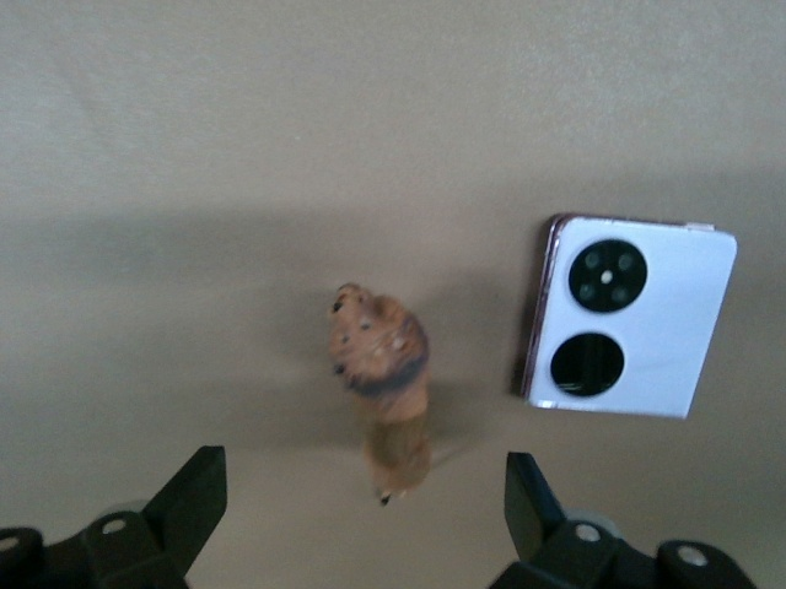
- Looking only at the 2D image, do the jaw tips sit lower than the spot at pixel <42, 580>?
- No.
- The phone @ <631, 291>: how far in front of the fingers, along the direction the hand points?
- About 3.7 cm, forward only.
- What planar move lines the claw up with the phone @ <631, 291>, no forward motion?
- The move is 10.7 cm right and 6.3 cm up.
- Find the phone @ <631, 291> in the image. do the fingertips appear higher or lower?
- In the image, the fingertips appear lower than the phone @ <631, 291>.
